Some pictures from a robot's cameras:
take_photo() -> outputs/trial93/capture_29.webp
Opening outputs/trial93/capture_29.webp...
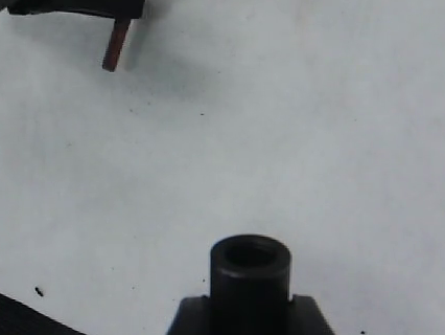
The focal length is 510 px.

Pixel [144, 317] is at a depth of 13.2 inches.
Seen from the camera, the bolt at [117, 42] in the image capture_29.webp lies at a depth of 13.2 inches.
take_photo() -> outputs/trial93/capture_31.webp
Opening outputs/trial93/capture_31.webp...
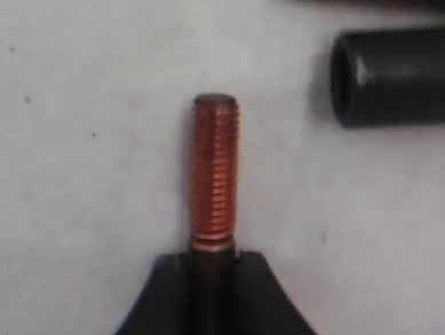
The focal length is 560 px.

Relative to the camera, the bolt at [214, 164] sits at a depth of 4.2 inches.
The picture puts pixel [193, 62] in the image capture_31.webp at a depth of 4.3 inches.
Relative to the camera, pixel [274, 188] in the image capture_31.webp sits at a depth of 4.7 inches.
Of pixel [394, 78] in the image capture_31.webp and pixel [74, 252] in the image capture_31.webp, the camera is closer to pixel [394, 78] in the image capture_31.webp.
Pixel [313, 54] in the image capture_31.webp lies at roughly 4.3 inches from the camera.
